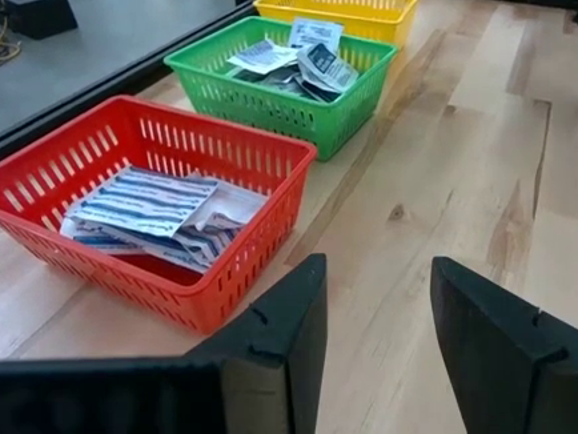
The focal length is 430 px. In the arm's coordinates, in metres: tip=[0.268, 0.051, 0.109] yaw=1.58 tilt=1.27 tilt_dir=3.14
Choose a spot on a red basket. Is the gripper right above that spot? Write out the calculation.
Red basket: at (136, 133)
Spot straight below the gripper: below the image
Offset right in the image: about -0.149 m
Offset up in the image: about 0.183 m
Image right, in the arm's axes = (cos(yaw), sin(yaw)) = (cos(1.58), sin(1.58)) = (-0.009, 1.000)
Image up, in the arm's axes = (-sin(yaw), cos(yaw)) = (-1.000, -0.009)
Move = offset right * image right + offset up * image up = -0.149 * (-0.009, 1.000) + 0.183 * (-1.000, -0.009) = (-0.182, -0.151) m
Goal = tip + move = (0.268, 0.051) + (-0.182, -0.151) = (0.086, -0.100) m
Distance to move = sqrt((-0.182)^2 + (-0.151)^2) = 0.236 m
Lined up (within 0.02 m)? 0.236 >= 0.02, so no
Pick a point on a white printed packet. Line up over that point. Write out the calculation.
White printed packet: at (145, 201)
Spot straight below the gripper: below the image
Offset right in the image: about -0.120 m
Offset up in the image: about 0.116 m
Image right, in the arm's axes = (cos(yaw), sin(yaw)) = (cos(1.58), sin(1.58)) = (-0.009, 1.000)
Image up, in the arm's axes = (-sin(yaw), cos(yaw)) = (-1.000, -0.009)
Move = offset right * image right + offset up * image up = -0.120 * (-0.009, 1.000) + 0.116 * (-1.000, -0.009) = (-0.115, -0.121) m
Goal = tip + move = (0.268, 0.051) + (-0.115, -0.121) = (0.153, -0.070) m
Distance to move = sqrt((-0.115)^2 + (-0.121)^2) = 0.167 m
Lined up to begin with (within 0.02 m)? 0.167 >= 0.02, so no
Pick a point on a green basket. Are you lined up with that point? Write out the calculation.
Green basket: at (322, 123)
Spot straight below the gripper: below the image
Offset right in the image: about -0.022 m
Offset up in the image: about 0.196 m
Image right, in the arm's axes = (cos(yaw), sin(yaw)) = (cos(1.58), sin(1.58)) = (-0.009, 1.000)
Image up, in the arm's axes = (-sin(yaw), cos(yaw)) = (-1.000, -0.009)
Move = offset right * image right + offset up * image up = -0.022 * (-0.009, 1.000) + 0.196 * (-1.000, -0.009) = (-0.196, -0.024) m
Goal = tip + move = (0.268, 0.051) + (-0.196, -0.024) = (0.072, 0.027) m
Distance to move = sqrt((-0.196)^2 + (-0.024)^2) = 0.197 m
Lined up (within 0.02 m)? 0.197 >= 0.02, so no
